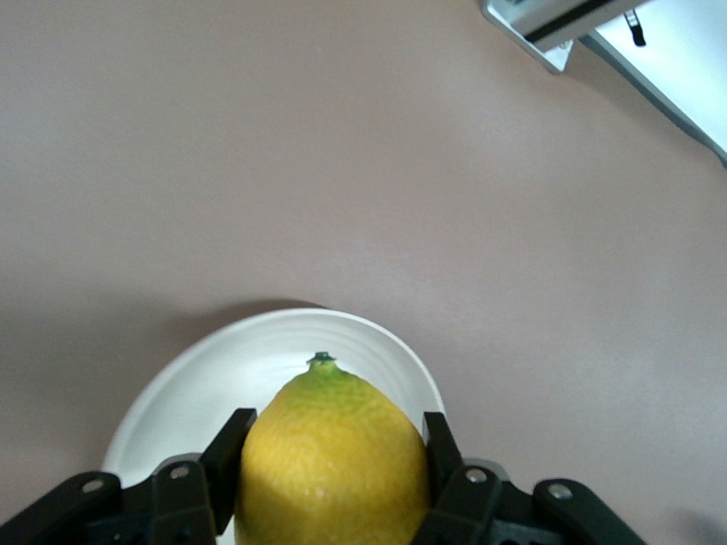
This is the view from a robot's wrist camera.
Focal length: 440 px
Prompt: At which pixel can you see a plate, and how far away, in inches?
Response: (215, 386), 9.3 inches

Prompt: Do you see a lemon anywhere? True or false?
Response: True

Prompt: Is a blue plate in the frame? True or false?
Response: False

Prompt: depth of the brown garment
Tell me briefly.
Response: I can't answer that: there isn't a brown garment in the photo.

